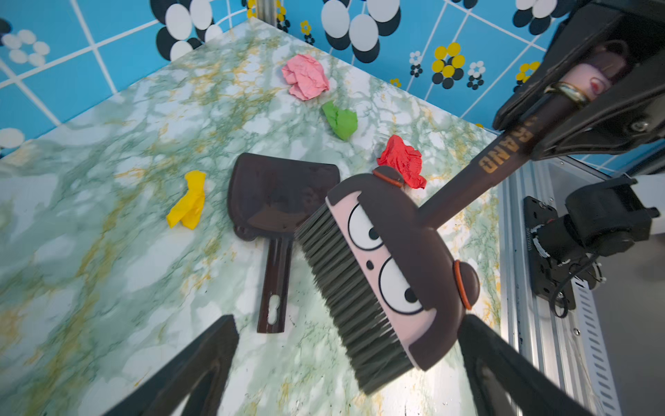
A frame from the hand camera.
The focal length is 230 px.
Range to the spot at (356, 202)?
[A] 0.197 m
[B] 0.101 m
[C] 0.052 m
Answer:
A
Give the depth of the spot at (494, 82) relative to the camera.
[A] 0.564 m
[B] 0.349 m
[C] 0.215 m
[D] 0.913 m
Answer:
A
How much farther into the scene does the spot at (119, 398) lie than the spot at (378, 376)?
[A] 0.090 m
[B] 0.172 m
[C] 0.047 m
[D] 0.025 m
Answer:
C
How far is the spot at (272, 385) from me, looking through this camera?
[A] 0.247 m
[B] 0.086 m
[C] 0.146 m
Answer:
A
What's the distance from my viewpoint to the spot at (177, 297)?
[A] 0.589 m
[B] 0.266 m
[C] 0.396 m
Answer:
B
